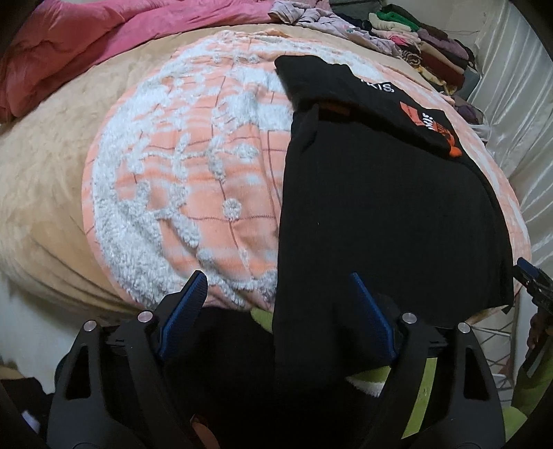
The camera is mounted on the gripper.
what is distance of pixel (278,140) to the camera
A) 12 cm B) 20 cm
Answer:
B) 20 cm
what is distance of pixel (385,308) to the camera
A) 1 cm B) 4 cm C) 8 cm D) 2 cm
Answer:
C) 8 cm
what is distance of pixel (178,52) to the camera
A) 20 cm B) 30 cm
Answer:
B) 30 cm
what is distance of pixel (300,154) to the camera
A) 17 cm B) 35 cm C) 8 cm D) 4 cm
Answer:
A) 17 cm
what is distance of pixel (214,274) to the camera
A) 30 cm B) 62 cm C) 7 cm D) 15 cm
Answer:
D) 15 cm
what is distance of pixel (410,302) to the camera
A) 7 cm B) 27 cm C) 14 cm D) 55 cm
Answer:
C) 14 cm
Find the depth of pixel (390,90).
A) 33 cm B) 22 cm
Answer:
A) 33 cm
